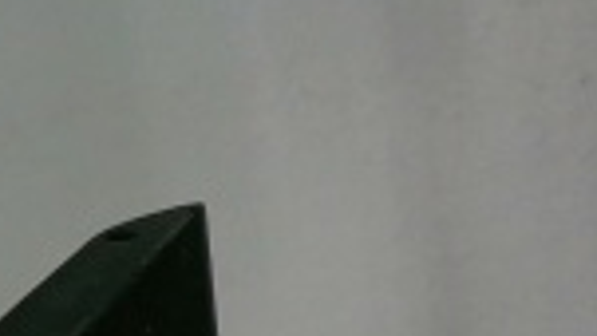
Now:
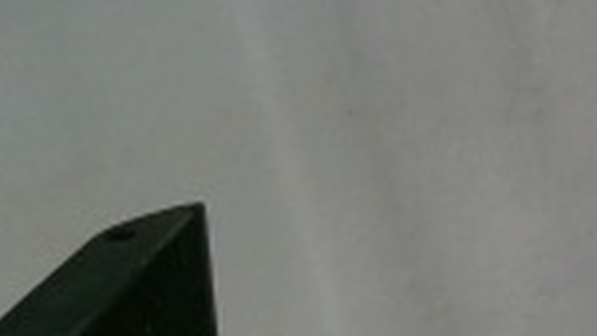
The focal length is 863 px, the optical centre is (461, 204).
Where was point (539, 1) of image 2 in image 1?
[473, 23]
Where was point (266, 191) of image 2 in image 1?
[227, 148]
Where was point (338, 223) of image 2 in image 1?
[284, 182]
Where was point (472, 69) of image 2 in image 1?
[411, 70]
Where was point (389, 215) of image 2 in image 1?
[327, 181]
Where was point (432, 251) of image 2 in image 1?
[359, 215]
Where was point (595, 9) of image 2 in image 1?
[517, 35]
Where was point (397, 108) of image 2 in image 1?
[345, 94]
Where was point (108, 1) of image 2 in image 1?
out of view
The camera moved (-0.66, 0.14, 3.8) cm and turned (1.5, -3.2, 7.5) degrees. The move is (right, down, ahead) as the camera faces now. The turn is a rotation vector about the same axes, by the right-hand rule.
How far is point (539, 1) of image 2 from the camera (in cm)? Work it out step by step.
Match in image 1: (473, 23)
Lens distortion: small
Without the rotation = (473, 23) rotated by (-1.5, 3.2, -7.5) degrees = (499, 43)
Parallax in y = 43 - 1 = 42 px
Pixels from centre = 43 - 204 = -161 px
Depth = (focal length * move down - pixels from centre * move ahead) / parallax = (863 * 0.14 - (-161) * 3.8) / 42 = (120.82 - (-611.8)) / 42 = 732.62 / 42 = 17.4 cm
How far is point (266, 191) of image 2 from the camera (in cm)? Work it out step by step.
Match in image 1: (227, 148)
Lens distortion: small
Without the rotation = (227, 148) rotated by (-1.5, 3.2, -7.5) degrees = (274, 199)
Parallax in x = 274 - 266 = 8 px, too small to triangulate
Depth by eye ~ 17.5 cm
